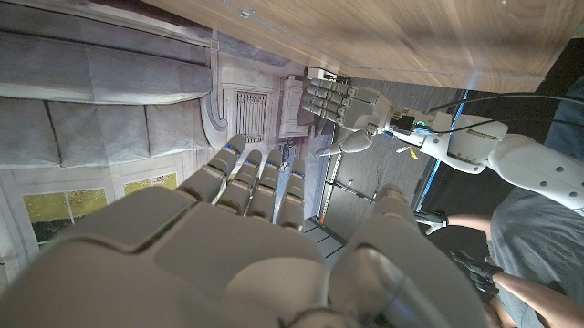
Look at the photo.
How far into the scene is the point at (x=429, y=164), counting from the camera? Use a full sentence.
Answer: The camera is separated from the point at (x=429, y=164) by 65.8 inches.
distance from camera to the tiny pale scrap at pixel (x=245, y=14)? Use a full sentence.
Answer: The z-distance from the camera to the tiny pale scrap at pixel (x=245, y=14) is 17.1 inches.
Can you tell how far the point at (x=315, y=136) is from the camera? Use a full sentence.
Answer: The point at (x=315, y=136) is at a depth of 44.5 inches.
From where this photo was taken, how far away is the point at (x=203, y=145)? Use a full sentence.
Answer: The picture puts the point at (x=203, y=145) at a depth of 29.0 inches.
Quick one: depth of the point at (x=346, y=65)? Use a full sentence.
Answer: The camera is separated from the point at (x=346, y=65) by 28.4 inches.
Along the viewing direction, how far away is the point at (x=323, y=243)? Use a full sentence.
Answer: The point at (x=323, y=243) sits 92.5 inches from the camera.
